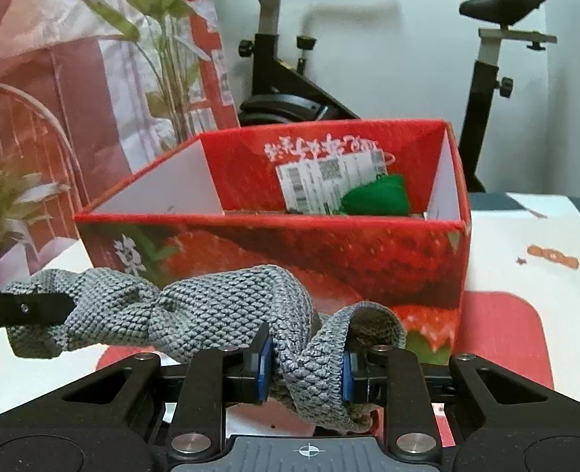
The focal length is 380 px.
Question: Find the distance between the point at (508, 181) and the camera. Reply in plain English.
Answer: The depth of the point at (508, 181) is 45.5 inches.

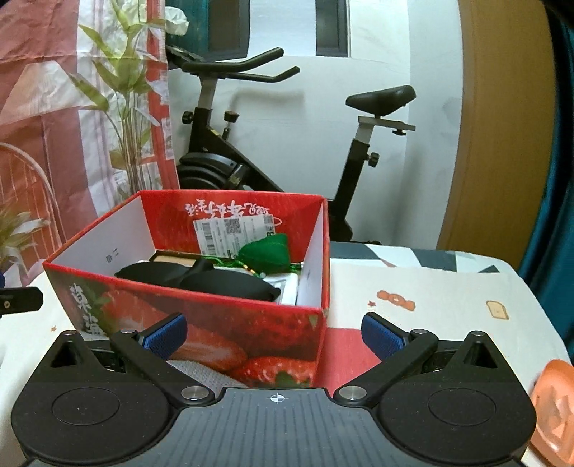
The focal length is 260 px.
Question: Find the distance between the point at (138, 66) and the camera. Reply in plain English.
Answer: The depth of the point at (138, 66) is 22.3 inches.

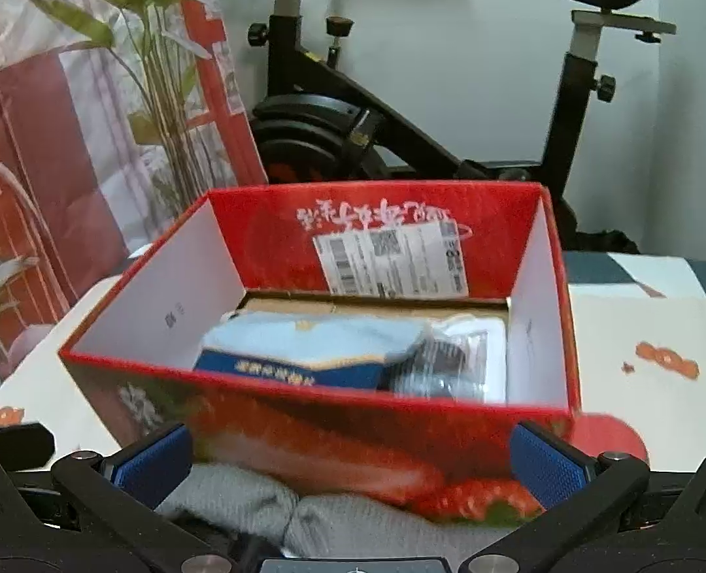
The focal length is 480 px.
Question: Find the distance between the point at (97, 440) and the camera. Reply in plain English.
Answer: The depth of the point at (97, 440) is 14.8 inches.

